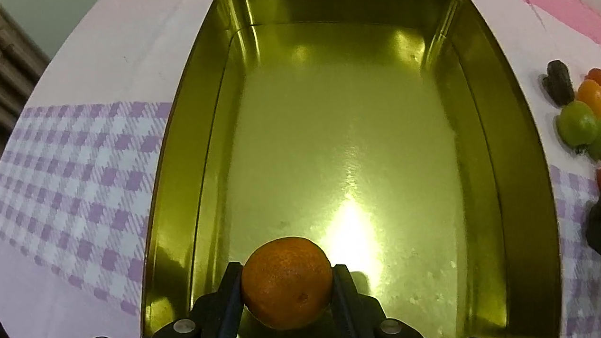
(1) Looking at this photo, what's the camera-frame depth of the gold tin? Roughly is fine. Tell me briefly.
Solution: I'd estimate 4 in.
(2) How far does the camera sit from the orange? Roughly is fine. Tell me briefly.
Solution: Roughly 4 in.
